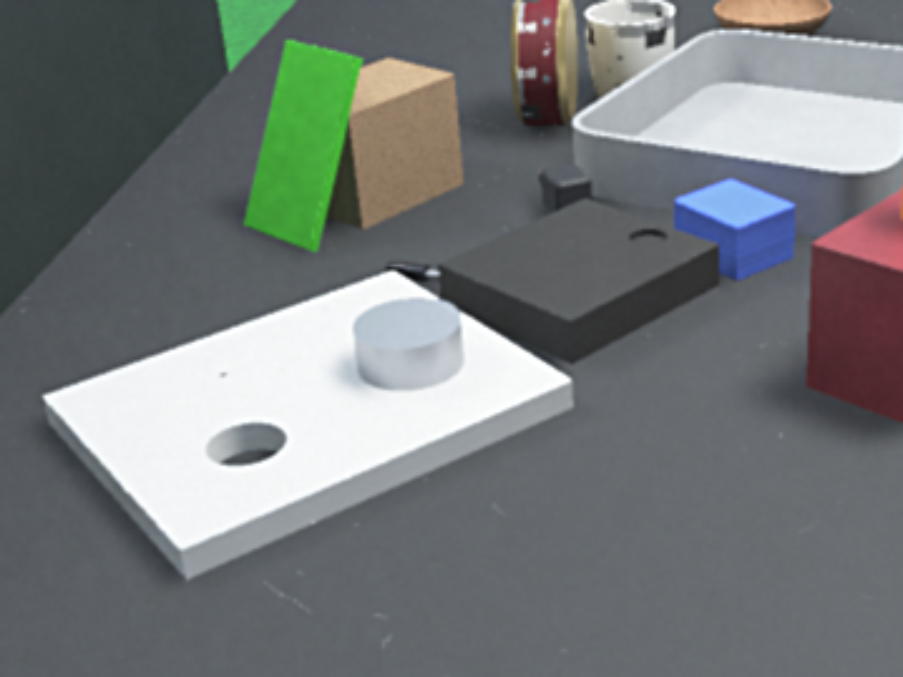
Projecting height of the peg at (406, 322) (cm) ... 2
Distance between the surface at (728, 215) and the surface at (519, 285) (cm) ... 12
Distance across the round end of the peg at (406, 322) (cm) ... 5
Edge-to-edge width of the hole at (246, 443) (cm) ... 3
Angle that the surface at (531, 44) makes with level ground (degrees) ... 58
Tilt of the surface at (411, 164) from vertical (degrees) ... 0
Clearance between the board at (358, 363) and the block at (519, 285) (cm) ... 1
